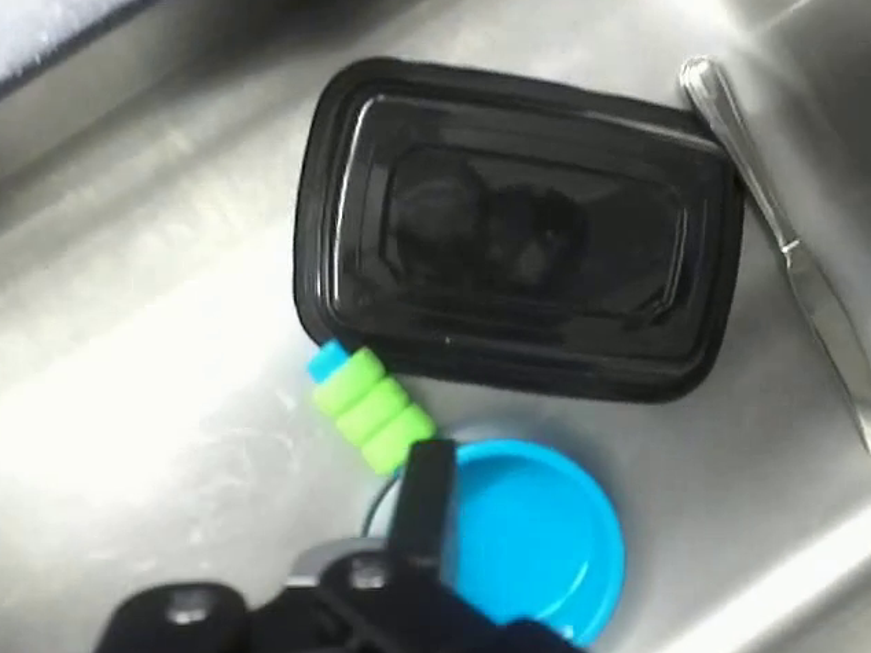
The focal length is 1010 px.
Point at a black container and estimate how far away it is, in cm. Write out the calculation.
Position in the image: (517, 227)
Endpoints: (297, 202), (737, 263)
Size in the image = sqrt((737 - 297)^2 + (263 - 202)^2) = 444 px
True size ≈ 21.1 cm
Distance from the camera = focal length * true size / size in the image = 1010 * 21.1 / 444 = 48.0 cm
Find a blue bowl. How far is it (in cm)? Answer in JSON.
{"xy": [536, 535], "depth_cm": 52.6}
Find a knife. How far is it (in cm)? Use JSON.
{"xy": [787, 256], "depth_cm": 52.0}
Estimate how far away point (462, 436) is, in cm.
51.6
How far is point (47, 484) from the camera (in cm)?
49.1
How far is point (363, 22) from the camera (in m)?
0.483
